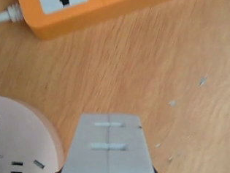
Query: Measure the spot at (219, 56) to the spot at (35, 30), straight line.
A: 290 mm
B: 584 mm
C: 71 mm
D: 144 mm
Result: D
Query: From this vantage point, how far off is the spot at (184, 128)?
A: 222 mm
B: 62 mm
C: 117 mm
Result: A
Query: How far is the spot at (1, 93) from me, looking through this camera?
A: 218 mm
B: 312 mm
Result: A
